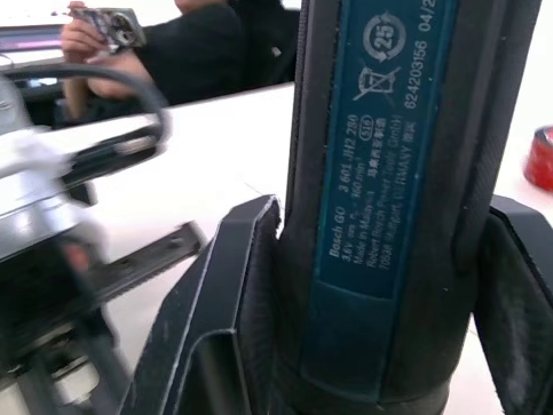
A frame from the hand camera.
Input: Tell me how far into the scene point (458, 159) sits, measured from the camera. Tell me briefly.
Output: Looks like 0.06 m.
Input: How far is point (531, 409) from where the picture was taken? Tell me briefly.
Output: Roughly 0.06 m.
Input: Let me know whether point (402, 340) is farther from the camera than 0.04 m. Write 1 for yes and 0 for no.
Output: 1
Input: How far does point (512, 326) sit from point (458, 159)? Tell me briefly.
Output: It comes to 0.03 m.
Input: Work out how far point (94, 151) is from the camera's viewpoint. Tell me briefly.
Output: Its depth is about 0.13 m.
Input: At what distance from the camera does point (358, 44) appear? Tell me briefly.
Output: 0.06 m from the camera.
Input: How far away does point (496, 215) sit from the point where this was shot? Tell me briefly.
Output: Roughly 0.07 m from the viewpoint.
